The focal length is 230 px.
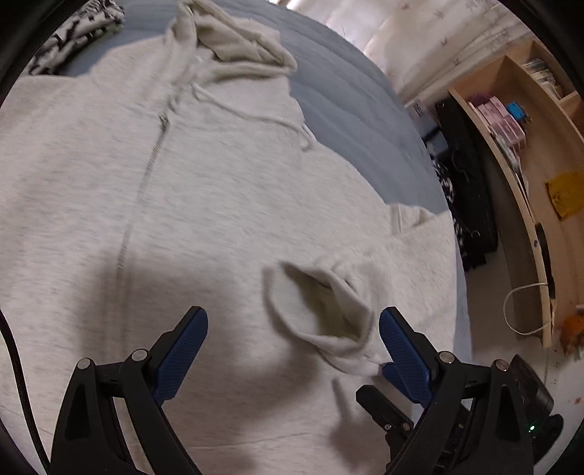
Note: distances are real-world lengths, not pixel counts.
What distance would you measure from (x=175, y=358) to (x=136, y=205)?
118 mm

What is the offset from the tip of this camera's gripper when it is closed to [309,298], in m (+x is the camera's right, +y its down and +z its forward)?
(0.016, 0.009, 0.060)

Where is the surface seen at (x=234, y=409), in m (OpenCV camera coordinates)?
(-0.041, 0.117, 0.128)

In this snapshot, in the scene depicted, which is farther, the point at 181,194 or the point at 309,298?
the point at 309,298

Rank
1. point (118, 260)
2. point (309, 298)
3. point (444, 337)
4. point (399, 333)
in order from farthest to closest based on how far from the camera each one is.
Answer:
point (444, 337), point (309, 298), point (118, 260), point (399, 333)

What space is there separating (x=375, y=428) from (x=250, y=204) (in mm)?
277

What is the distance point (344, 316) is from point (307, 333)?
0.111 ft

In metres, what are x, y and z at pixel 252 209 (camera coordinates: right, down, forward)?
(-0.033, -0.033, 0.188)

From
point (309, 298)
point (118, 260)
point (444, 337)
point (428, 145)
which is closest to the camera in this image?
point (118, 260)

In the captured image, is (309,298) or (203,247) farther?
(309,298)

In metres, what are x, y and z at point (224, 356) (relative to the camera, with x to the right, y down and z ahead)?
(-0.046, 0.075, 0.139)

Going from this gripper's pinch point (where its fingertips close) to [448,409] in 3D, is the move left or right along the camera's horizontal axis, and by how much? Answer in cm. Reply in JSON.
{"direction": "right", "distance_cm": 4.7}

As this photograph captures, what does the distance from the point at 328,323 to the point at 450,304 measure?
0.20 m

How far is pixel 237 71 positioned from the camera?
215 mm

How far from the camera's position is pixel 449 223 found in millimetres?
289

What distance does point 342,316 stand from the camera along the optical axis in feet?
0.58

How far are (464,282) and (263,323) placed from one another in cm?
56.4

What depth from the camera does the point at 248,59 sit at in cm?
22.6

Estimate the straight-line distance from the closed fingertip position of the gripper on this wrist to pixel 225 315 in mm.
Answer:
52

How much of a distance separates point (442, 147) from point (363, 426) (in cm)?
117.5

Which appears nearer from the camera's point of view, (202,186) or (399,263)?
(202,186)

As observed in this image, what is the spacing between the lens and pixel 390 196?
1.145ft

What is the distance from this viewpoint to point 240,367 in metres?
0.14

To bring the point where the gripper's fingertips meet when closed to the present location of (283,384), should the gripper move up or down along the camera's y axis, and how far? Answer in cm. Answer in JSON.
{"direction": "down", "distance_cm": 7.3}

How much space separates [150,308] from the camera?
12.3 cm

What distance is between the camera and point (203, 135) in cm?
18.2

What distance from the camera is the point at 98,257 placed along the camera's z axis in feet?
0.36
